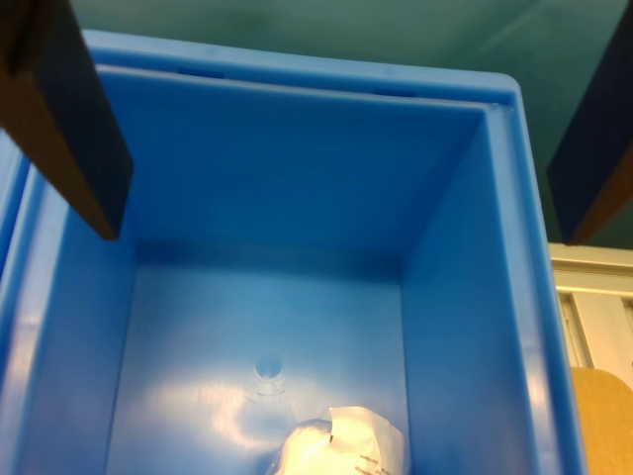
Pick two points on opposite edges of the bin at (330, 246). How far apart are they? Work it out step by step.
True size ≈ 15.2 cm
Edge pixels: (8, 253), (546, 253)
Size in pixels = 546 - 8 = 538 px
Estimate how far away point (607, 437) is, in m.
0.310
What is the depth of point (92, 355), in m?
0.217
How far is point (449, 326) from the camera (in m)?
0.238
